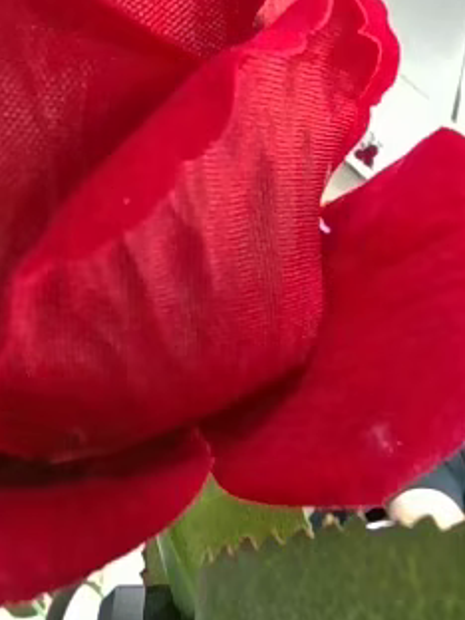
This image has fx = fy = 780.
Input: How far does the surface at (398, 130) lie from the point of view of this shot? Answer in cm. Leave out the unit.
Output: 574.6
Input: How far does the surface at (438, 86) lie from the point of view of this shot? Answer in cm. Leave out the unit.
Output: 544.0
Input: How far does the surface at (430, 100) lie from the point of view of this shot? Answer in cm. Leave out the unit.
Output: 576.1
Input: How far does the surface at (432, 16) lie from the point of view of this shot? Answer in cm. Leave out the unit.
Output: 458.2
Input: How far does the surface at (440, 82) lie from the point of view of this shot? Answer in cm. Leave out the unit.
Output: 534.1
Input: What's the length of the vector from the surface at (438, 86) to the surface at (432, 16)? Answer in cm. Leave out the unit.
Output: 91.3
